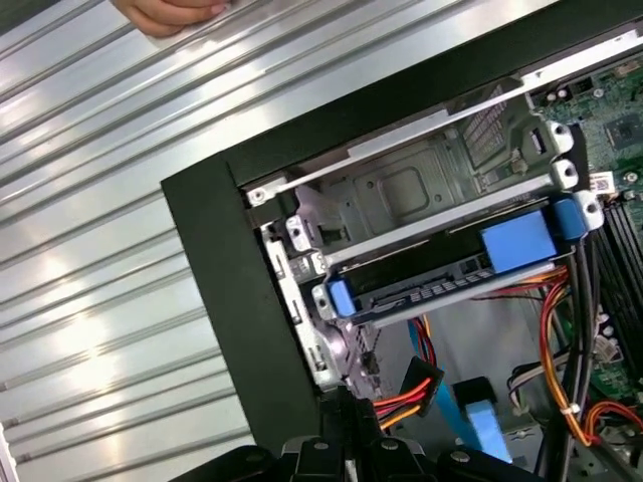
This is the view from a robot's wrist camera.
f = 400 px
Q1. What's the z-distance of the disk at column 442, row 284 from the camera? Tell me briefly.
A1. Depth: 0.196 metres.

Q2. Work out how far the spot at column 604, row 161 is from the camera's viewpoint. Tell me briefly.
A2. I'd say 0.290 metres.

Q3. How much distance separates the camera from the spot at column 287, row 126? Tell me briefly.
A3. It's roughly 0.173 metres from the lens.

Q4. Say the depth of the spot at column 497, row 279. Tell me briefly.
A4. The camera is 0.184 metres from the spot at column 497, row 279.

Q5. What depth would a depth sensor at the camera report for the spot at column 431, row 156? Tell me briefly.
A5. Depth: 0.327 metres.

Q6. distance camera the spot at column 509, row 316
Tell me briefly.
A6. The spot at column 509, row 316 sits about 0.326 metres away.

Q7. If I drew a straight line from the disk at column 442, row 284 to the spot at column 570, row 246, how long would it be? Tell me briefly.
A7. Approximately 0.059 metres.

